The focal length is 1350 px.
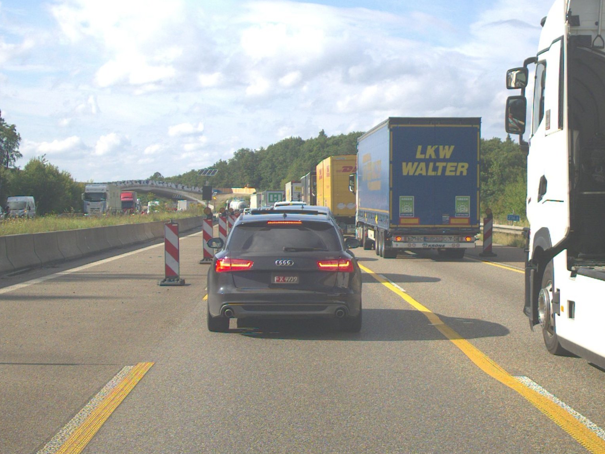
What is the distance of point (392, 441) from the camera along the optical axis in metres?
8.78

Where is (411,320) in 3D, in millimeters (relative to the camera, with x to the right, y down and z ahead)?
(1463, 1255, 18221)

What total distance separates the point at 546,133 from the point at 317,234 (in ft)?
9.51

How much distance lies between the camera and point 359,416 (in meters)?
9.87

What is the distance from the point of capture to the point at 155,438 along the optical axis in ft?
29.2

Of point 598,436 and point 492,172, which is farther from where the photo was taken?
point 492,172

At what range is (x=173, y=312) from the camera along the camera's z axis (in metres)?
19.2

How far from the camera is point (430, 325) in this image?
1755 cm

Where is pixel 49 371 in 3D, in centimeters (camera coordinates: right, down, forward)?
(-233, 131, 1237)

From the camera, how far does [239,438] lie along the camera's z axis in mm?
8833

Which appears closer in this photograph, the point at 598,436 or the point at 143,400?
the point at 598,436

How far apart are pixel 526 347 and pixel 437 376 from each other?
2992mm

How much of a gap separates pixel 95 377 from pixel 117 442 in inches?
126

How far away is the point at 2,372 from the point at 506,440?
17.5ft

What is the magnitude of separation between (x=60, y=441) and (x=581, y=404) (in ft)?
13.8

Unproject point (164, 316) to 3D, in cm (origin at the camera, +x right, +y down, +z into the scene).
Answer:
(-190, 122, 1847)

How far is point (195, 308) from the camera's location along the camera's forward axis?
65.5 ft

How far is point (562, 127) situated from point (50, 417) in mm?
6530

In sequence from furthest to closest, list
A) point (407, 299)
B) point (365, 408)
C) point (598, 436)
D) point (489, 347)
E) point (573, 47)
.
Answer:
point (407, 299) → point (489, 347) → point (573, 47) → point (365, 408) → point (598, 436)

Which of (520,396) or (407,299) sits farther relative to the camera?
(407,299)

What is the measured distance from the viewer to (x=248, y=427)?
30.8ft

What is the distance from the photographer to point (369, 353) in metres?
14.3

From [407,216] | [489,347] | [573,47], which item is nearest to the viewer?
[573,47]
